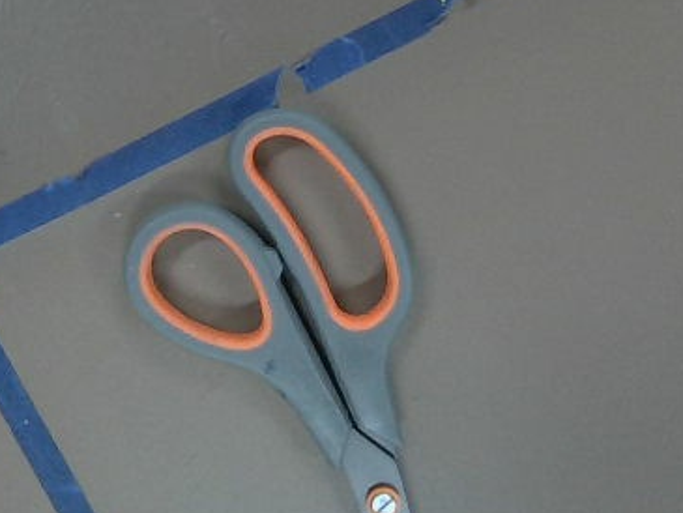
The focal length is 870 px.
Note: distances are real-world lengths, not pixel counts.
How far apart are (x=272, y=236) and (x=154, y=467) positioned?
0.263 ft

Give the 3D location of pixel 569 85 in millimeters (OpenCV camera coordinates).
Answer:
(65, -49, 256)

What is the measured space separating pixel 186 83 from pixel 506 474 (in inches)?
6.05

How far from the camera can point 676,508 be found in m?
0.282

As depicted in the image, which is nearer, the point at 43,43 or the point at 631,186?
the point at 43,43

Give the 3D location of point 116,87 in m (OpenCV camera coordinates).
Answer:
(-0.064, -0.048, 0.244)

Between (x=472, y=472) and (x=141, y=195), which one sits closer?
(x=141, y=195)

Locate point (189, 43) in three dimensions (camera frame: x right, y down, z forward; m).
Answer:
(-0.043, -0.060, 0.244)

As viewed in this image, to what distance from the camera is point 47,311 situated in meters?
0.253

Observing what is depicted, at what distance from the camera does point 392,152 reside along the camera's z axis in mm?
255

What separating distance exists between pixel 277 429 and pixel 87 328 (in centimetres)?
6.5

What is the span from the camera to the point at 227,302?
25.8 centimetres

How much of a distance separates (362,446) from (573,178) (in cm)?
10.1

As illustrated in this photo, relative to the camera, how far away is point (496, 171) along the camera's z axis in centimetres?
25.8

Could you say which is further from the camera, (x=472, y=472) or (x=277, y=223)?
(x=472, y=472)

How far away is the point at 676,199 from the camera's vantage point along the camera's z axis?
265 millimetres

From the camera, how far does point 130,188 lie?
24.9cm

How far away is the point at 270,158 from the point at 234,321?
50 millimetres

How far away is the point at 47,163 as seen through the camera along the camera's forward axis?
0.805 feet

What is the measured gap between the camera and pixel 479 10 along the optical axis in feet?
0.821

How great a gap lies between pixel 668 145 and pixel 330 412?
0.416ft
